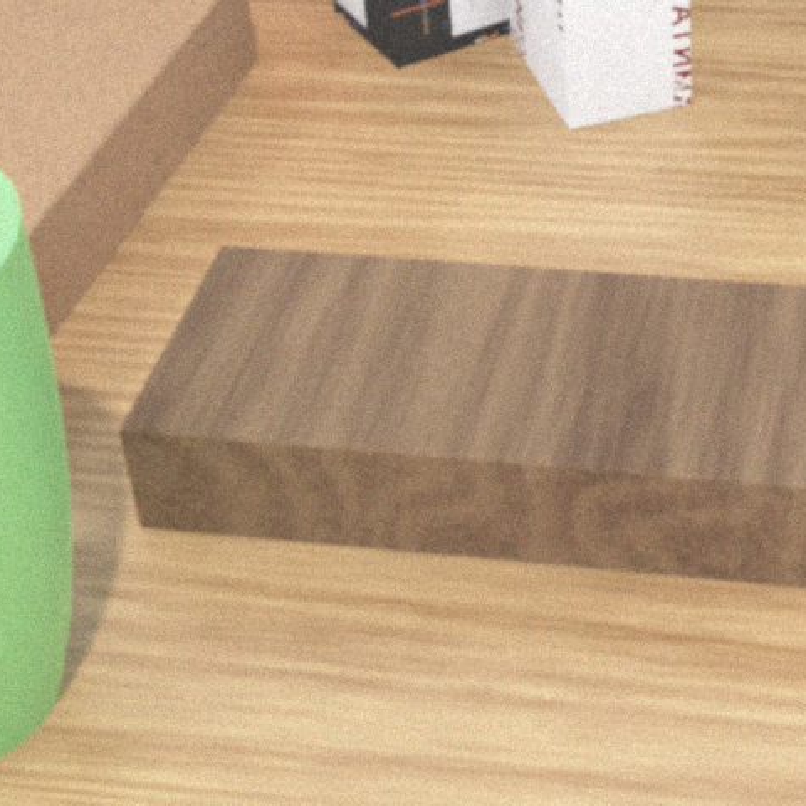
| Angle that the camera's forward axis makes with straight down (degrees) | 53 deg |
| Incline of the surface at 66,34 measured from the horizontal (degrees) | 0 deg |
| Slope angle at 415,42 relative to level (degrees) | 90 deg |
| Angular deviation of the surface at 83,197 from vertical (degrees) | 0 deg |
